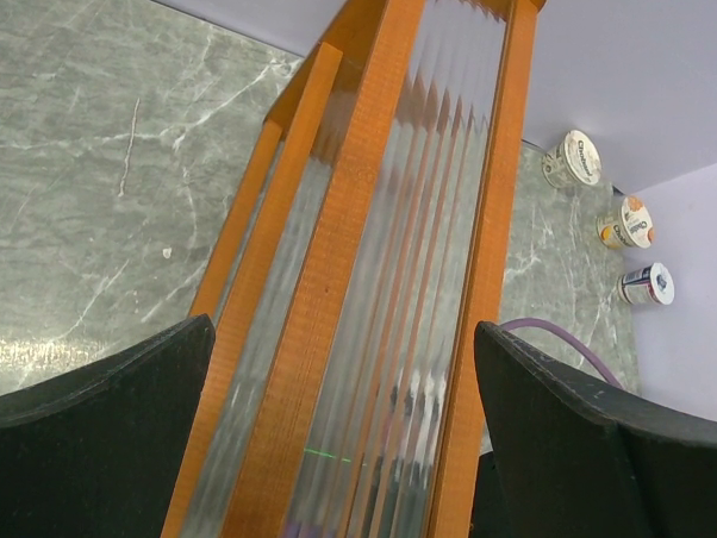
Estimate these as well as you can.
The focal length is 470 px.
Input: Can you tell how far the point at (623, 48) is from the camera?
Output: 58.0 centimeters
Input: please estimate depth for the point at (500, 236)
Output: 25.1 centimeters
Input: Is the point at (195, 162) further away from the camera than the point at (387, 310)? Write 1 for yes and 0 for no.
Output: 1
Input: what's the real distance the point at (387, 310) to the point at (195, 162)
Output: 34.4 centimeters
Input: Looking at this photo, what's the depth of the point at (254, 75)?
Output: 53.6 centimeters
